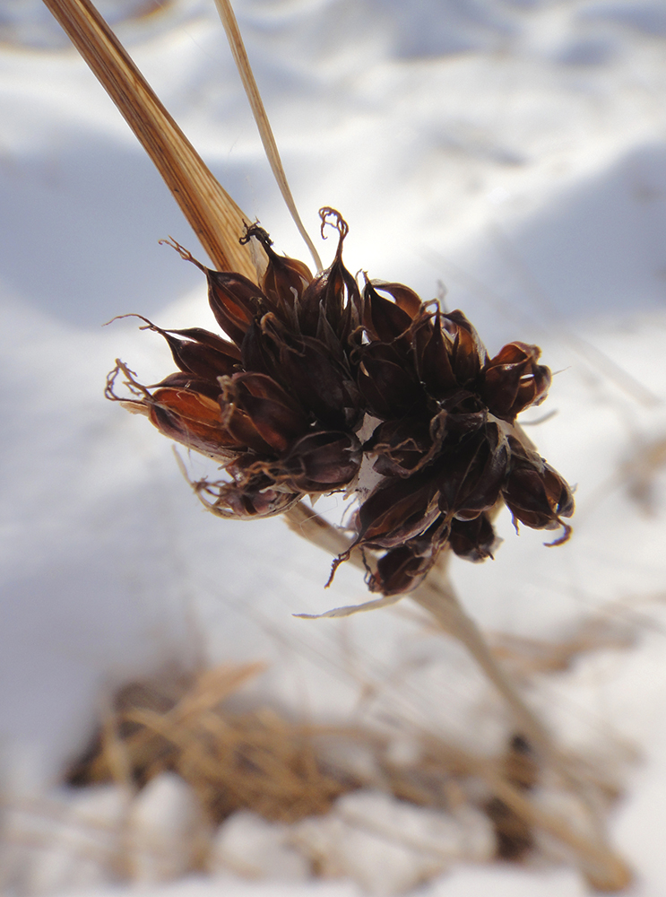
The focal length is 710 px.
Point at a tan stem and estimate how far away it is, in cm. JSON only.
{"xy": [524, 718], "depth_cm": 4.8}
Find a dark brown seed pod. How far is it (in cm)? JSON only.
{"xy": [536, 492], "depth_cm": 2.7}
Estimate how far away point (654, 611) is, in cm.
6.6
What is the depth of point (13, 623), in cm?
6.7
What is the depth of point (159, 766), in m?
0.066
